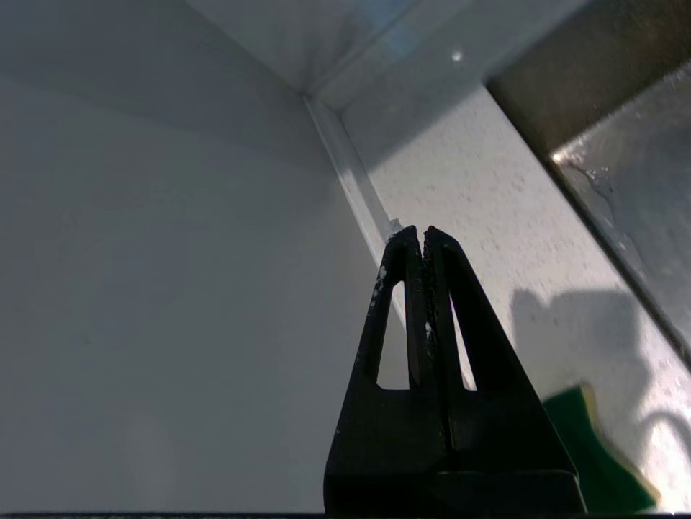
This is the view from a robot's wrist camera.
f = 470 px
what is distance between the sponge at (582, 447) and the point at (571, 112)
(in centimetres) 42.1
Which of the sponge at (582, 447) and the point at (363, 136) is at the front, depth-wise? sponge at (582, 447)
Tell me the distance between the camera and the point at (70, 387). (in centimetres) 19.7
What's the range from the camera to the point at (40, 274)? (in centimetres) 21.3
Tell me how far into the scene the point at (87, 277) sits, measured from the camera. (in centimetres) 23.0
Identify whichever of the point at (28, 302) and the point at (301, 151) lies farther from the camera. point at (301, 151)
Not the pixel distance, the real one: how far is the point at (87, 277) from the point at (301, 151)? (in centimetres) 30.2
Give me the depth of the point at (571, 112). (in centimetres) 58.8
